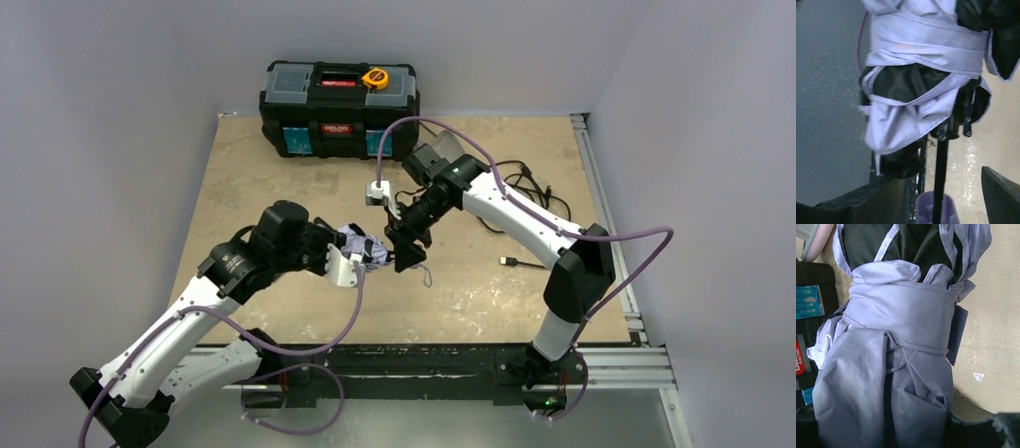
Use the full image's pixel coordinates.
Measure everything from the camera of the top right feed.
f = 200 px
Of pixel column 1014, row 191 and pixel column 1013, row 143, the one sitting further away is pixel column 1013, row 143.
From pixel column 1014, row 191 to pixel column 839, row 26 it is five hundred fifty millimetres.
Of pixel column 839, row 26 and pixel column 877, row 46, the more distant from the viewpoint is pixel column 839, row 26.
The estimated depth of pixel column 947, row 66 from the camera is ninety millimetres.
